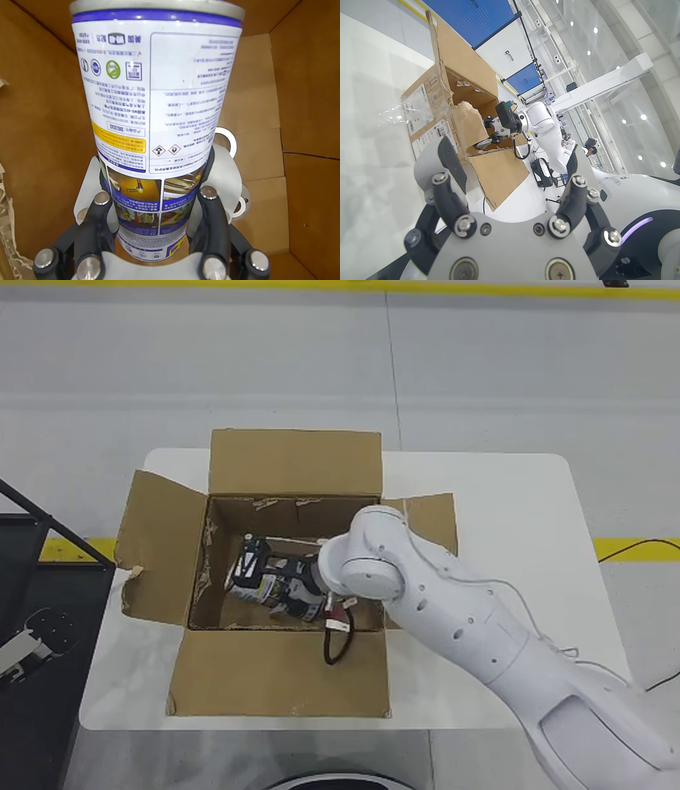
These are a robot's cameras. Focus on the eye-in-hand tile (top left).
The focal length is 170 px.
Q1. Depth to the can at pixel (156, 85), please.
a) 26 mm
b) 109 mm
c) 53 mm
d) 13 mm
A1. c

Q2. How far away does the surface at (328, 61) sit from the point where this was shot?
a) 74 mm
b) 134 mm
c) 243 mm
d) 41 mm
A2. b

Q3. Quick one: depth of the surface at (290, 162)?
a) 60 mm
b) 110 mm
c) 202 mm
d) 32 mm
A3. c

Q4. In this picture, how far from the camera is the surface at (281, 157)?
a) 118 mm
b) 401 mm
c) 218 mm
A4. c

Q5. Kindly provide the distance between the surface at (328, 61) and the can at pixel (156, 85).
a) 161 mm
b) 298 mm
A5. a

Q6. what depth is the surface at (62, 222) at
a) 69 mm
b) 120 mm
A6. b

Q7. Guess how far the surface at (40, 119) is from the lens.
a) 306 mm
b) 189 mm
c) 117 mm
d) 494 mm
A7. c

